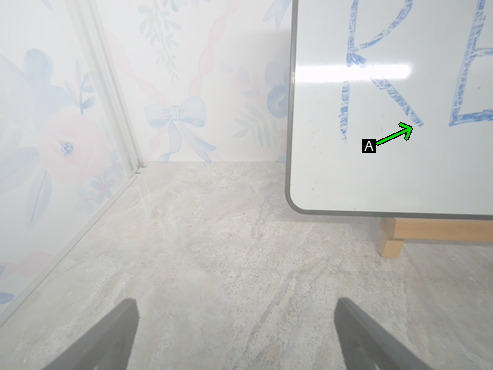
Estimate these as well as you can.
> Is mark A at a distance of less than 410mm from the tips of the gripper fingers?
yes
